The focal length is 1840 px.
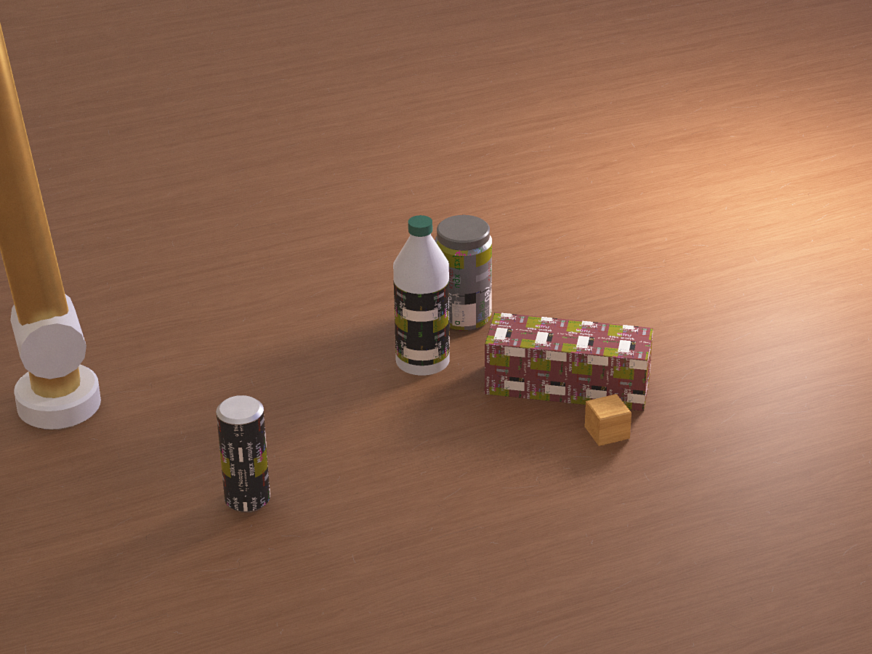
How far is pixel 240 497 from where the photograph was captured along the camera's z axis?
2.100 metres

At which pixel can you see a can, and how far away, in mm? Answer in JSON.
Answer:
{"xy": [243, 453], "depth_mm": 2065}

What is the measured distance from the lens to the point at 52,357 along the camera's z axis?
7.219 feet

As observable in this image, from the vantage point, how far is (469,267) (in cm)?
236.1

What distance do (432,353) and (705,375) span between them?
34.8 centimetres

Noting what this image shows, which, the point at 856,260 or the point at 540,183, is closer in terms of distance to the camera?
the point at 856,260

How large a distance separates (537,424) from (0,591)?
670mm

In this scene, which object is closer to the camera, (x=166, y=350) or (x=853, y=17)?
(x=166, y=350)

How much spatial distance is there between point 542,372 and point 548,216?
45.4 cm

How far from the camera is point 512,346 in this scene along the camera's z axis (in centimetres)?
225.6

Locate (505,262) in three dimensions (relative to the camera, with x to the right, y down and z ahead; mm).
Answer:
(97, -90, 2563)

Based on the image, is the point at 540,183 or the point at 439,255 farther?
the point at 540,183

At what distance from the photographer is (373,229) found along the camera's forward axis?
2.640 m

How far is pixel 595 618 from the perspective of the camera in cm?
196.4

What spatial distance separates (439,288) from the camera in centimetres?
227.8

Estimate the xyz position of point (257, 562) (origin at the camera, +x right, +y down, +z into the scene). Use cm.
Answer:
(-19.9, 26.2, 204.5)

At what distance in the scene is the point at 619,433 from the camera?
2213 mm

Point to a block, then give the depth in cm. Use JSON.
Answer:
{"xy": [607, 419], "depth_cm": 219.4}

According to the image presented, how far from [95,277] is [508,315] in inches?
24.00
